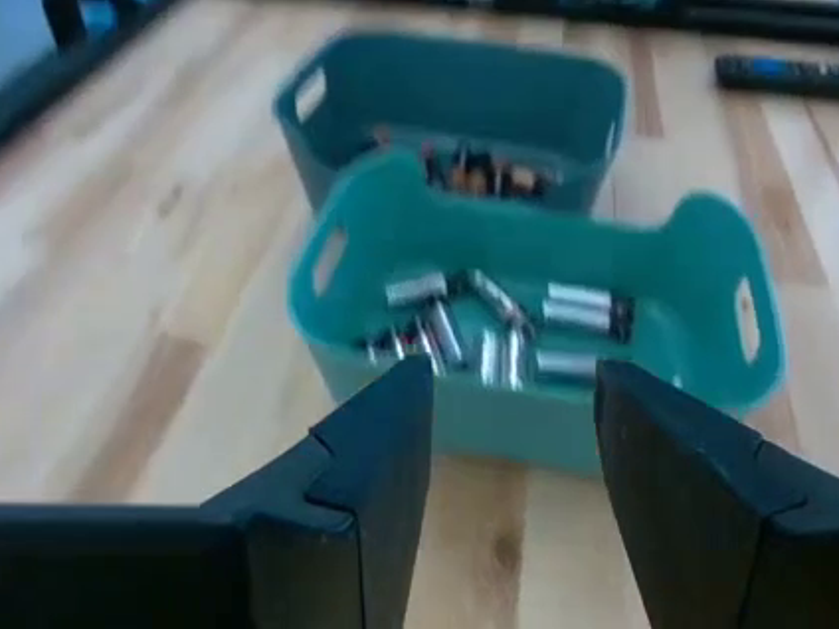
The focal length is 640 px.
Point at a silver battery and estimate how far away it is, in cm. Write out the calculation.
Pixel: (406, 291)
Edge pixels: (385, 296), (445, 283)
Apparent size = sqrt((445 - 385)^2 + (296 - 283)^2) = 61 px
Physical size: about 3.5 cm
Distance = focal length * physical size / apparent size = 640 * 3.5 / 61 = 36.7 cm
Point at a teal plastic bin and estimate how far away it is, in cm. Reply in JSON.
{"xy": [529, 103], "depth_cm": 49.1}
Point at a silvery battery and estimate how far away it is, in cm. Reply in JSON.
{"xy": [568, 364], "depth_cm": 33.2}
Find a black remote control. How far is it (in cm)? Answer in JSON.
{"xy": [834, 82], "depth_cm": 55.8}
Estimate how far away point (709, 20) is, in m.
0.65
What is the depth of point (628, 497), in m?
0.09
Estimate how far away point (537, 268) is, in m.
0.38
